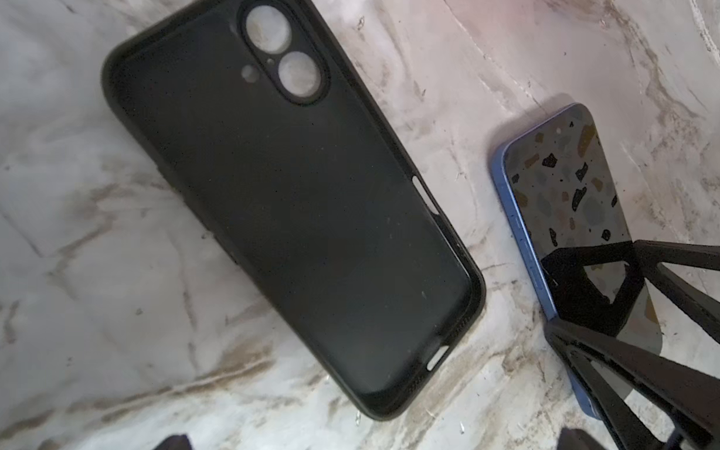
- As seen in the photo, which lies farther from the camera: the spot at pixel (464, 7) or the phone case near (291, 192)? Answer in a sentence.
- Of the two, the spot at pixel (464, 7) and the phone case near (291, 192), the farther is the spot at pixel (464, 7).
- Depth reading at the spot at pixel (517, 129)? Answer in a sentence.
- The camera depth at the spot at pixel (517, 129) is 7.8 in.
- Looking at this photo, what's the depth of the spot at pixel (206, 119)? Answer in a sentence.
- The distance from the camera to the spot at pixel (206, 119) is 5.4 in.
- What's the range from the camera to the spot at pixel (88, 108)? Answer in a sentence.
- Relative to the camera, the spot at pixel (88, 108) sits at a depth of 4.9 in.
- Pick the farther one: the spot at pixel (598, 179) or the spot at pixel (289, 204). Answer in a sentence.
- Measured from the camera, the farther of the spot at pixel (598, 179) and the spot at pixel (289, 204) is the spot at pixel (598, 179).
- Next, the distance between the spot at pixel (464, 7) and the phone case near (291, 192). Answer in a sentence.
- The estimated distance from the phone case near (291, 192) to the spot at pixel (464, 7) is 4.8 in.
